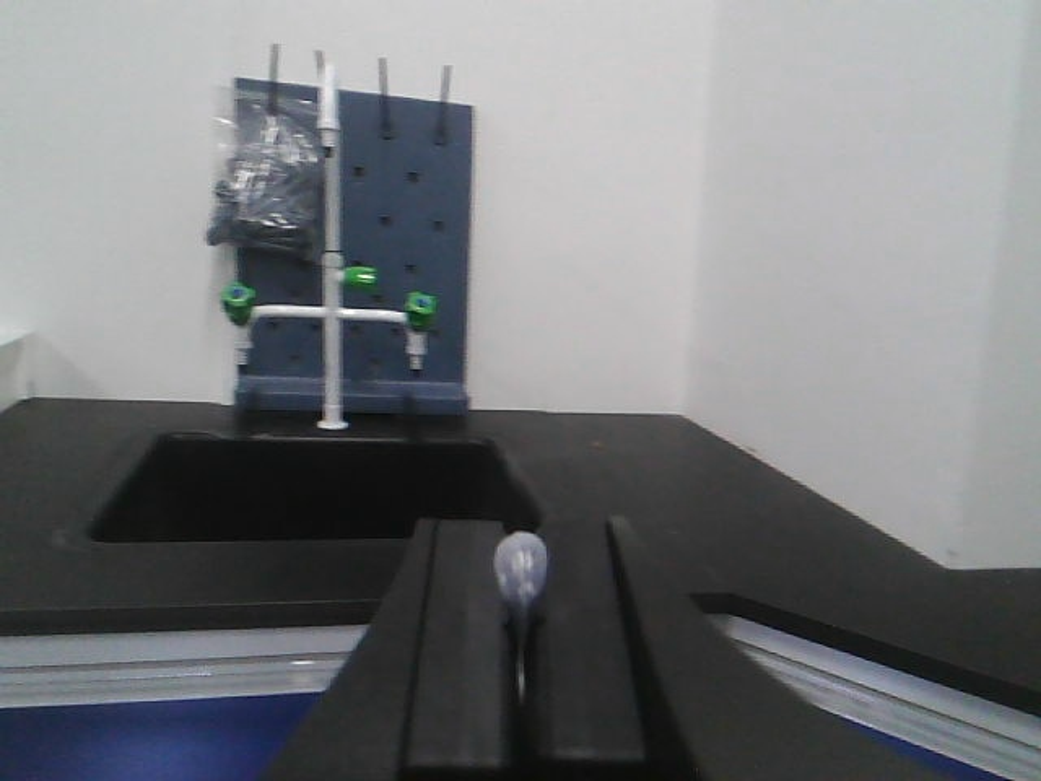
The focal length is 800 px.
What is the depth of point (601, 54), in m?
1.45
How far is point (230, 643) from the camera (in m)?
0.73
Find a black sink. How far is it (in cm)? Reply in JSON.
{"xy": [295, 485], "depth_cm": 121.5}
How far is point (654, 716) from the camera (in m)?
0.08
